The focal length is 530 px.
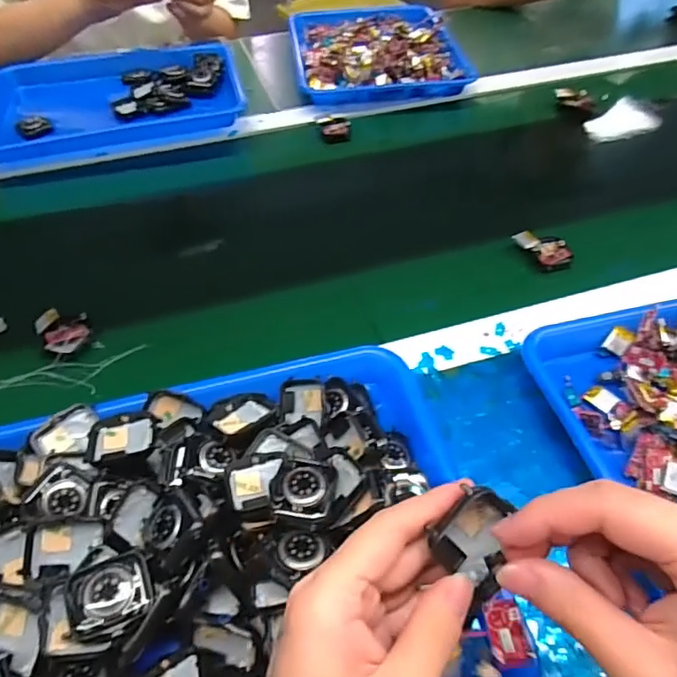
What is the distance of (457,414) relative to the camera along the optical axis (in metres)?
0.41

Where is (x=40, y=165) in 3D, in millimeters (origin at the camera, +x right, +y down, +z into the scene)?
(-356, -206, 636)

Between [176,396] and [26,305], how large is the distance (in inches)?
28.95

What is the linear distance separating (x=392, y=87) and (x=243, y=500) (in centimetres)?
60.5

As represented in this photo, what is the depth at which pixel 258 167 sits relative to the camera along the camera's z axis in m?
0.79

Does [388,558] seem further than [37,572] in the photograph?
No

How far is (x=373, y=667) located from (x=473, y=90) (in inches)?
29.31

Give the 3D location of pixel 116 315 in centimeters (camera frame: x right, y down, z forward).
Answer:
(-45.6, -4.7, 109.3)

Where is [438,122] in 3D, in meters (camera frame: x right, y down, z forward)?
(0.145, -0.314, 0.779)

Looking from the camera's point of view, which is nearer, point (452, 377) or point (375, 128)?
point (452, 377)

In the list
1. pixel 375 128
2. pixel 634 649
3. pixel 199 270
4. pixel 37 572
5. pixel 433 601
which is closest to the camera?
pixel 634 649

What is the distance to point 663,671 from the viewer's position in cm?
17.8

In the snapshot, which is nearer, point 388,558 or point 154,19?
point 388,558

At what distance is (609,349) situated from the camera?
437mm

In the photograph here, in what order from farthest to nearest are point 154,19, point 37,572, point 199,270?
point 199,270 > point 154,19 > point 37,572

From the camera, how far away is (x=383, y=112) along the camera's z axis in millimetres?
748

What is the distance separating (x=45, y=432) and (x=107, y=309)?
77.8cm

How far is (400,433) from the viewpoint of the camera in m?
0.39

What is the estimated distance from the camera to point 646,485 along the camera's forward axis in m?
0.36

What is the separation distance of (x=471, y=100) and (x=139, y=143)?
0.46 meters

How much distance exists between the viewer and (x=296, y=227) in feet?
3.70

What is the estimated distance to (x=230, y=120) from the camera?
0.67m

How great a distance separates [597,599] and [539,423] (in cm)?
22.5
